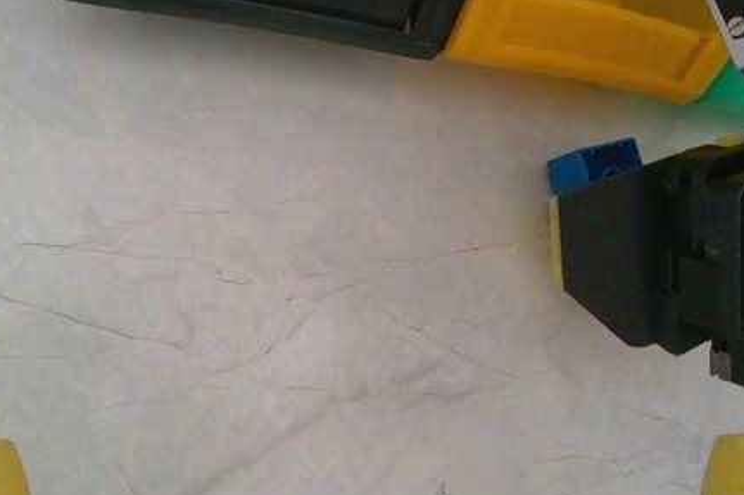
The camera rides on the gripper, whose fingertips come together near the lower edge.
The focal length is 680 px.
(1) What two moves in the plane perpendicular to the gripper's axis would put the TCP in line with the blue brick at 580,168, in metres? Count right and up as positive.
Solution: [0.084, -0.023]
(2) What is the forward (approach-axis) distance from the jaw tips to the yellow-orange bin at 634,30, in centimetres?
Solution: 18.4
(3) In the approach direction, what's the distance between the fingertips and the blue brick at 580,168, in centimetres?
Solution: 17.1
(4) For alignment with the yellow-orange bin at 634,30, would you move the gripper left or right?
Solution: right
